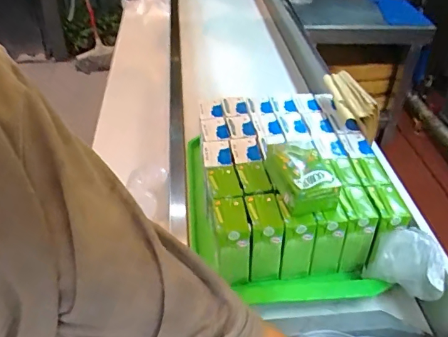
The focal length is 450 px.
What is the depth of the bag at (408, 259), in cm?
57.4
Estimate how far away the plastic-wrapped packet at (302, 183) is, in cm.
60.3
